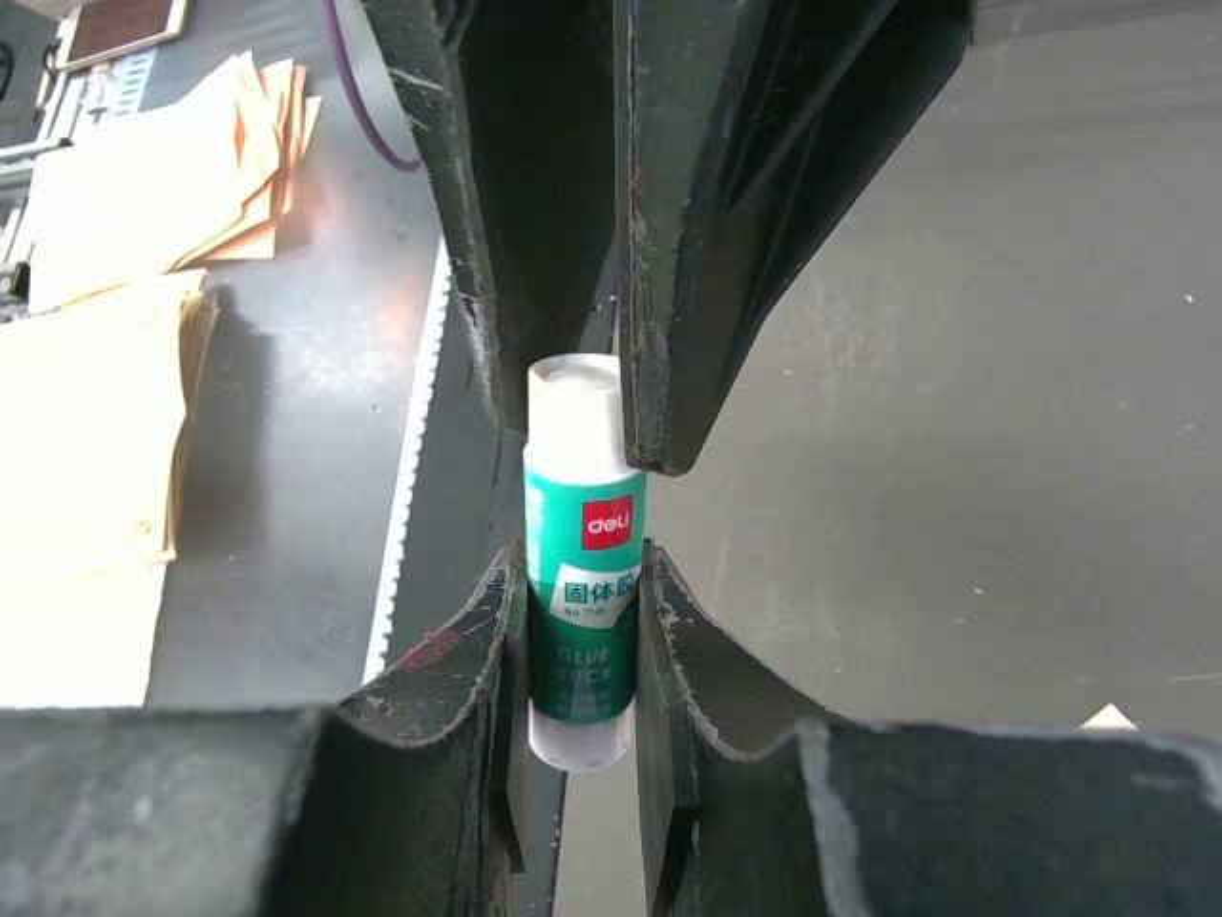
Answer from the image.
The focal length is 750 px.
Operator: camera to the glue stick at (x=583, y=491) distance pls
No need to be exact. Spell it out.
Robot: eleven centimetres
Operator: What gripper opening do I need for the glue stick at (x=583, y=491)? No need to be exact. Spell it out.
Robot: two centimetres
